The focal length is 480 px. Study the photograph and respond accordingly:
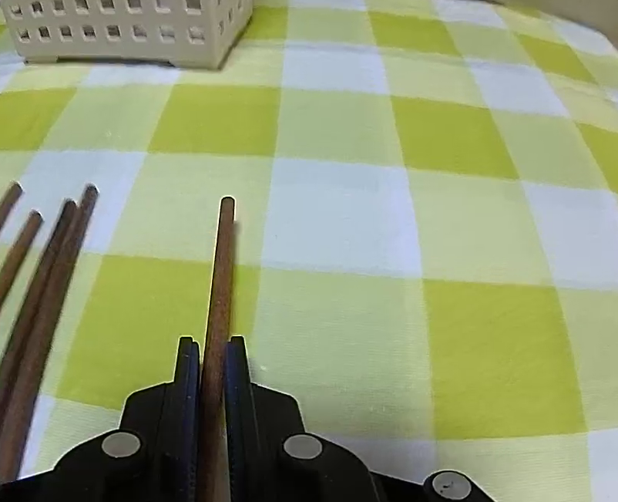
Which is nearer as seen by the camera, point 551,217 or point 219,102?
point 551,217

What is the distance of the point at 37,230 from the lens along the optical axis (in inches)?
6.50

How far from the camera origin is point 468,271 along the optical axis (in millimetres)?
169

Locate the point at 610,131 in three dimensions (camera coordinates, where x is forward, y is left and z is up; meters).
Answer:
(0.242, -0.189, 0.069)

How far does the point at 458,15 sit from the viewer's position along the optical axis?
12.68 inches

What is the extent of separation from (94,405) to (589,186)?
233mm

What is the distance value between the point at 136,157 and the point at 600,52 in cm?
37.1

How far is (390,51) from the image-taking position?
27.1 centimetres

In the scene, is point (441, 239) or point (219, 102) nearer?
point (441, 239)

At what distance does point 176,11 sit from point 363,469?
0.227 meters

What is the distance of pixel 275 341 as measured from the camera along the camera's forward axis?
14.6 cm

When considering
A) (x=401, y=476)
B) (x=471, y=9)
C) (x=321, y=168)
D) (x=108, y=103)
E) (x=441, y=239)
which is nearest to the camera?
(x=401, y=476)

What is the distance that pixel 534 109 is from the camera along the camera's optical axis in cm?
24.4

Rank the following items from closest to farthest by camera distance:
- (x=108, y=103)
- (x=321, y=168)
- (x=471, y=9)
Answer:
(x=321, y=168) → (x=108, y=103) → (x=471, y=9)

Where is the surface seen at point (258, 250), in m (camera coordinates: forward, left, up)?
(0.168, 0.018, 0.000)

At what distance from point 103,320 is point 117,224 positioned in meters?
0.043

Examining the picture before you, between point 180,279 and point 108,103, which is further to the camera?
point 108,103

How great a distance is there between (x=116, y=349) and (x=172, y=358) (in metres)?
0.019

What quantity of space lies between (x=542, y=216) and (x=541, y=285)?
39 mm

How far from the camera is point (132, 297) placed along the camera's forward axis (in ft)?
0.496

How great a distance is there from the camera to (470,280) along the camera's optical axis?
166 millimetres

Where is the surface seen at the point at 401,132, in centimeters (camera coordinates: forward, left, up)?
(21.8, -4.5, 5.5)

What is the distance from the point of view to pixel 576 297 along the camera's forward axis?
0.539ft
